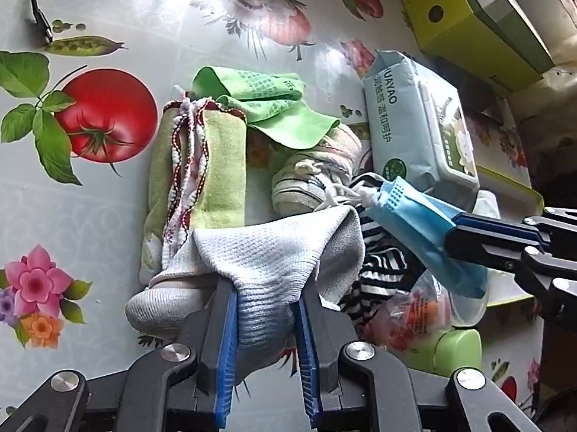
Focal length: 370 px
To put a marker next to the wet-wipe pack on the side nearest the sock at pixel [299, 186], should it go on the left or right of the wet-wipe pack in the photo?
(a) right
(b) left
(b) left
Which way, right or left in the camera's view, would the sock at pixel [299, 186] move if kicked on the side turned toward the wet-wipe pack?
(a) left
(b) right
(a) left
